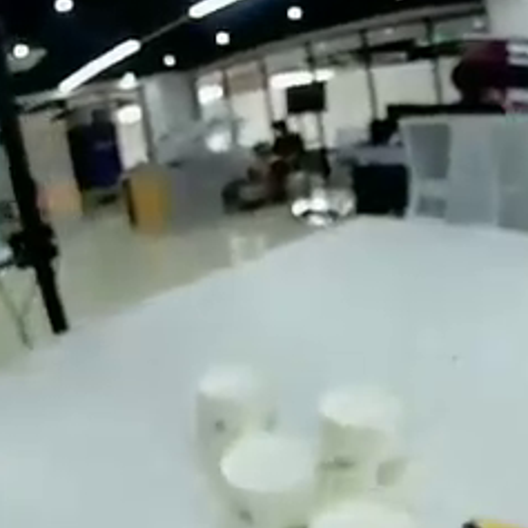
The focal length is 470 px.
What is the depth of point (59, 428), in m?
0.457
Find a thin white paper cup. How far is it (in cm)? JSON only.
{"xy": [232, 397], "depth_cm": 30.8}
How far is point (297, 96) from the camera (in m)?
4.482
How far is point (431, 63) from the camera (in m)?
4.673
